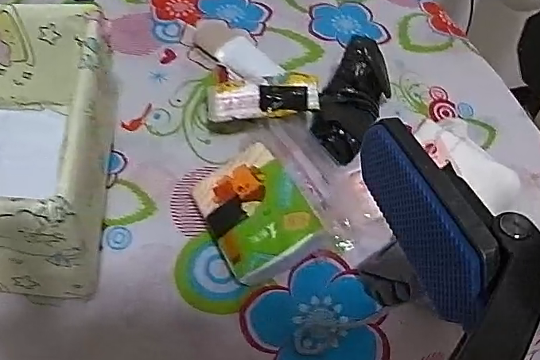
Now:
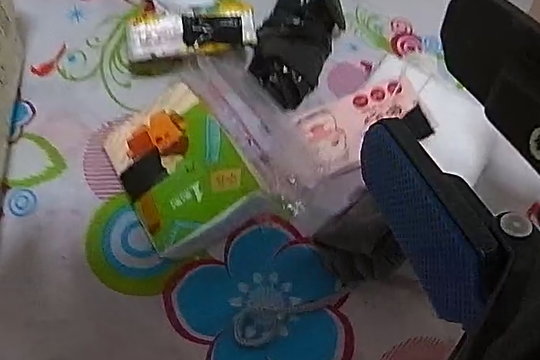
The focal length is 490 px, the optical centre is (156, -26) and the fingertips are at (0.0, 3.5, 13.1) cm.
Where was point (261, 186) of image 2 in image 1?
[323, 227]
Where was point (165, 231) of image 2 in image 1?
[245, 262]
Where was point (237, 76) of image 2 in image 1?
[301, 136]
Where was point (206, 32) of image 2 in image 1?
[278, 99]
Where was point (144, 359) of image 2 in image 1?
out of view
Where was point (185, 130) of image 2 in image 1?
[263, 181]
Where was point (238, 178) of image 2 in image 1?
[307, 220]
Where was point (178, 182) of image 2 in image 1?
[256, 223]
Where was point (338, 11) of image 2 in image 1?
[385, 81]
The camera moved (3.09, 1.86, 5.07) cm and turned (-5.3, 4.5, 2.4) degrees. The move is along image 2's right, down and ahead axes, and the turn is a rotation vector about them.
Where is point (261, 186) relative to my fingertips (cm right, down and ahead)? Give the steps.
In image 1: (323, 227)
Lens distortion: too large to triangulate
Depth: about 18.9 cm
Right of the camera: about 4.4 cm
Down from the camera: about 8.9 cm
From the fingertips = (right, down, depth) - fingertips = (4.4, 8.9, 18.9) - (0.0, 3.5, 13.1) = (4.4, 5.4, 5.8) cm
Between the fingers? no
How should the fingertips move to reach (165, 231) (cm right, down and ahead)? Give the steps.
In image 1: (245, 262)
Lens distortion: too large to triangulate
Depth: about 19.0 cm
Right of the camera: about 0.4 cm
Down from the camera: about 11.1 cm
From the fingertips = (right, down, depth) - fingertips = (0.4, 11.1, 19.0) - (0.0, 3.5, 13.1) = (0.4, 7.6, 5.9) cm
Between the fingers? no
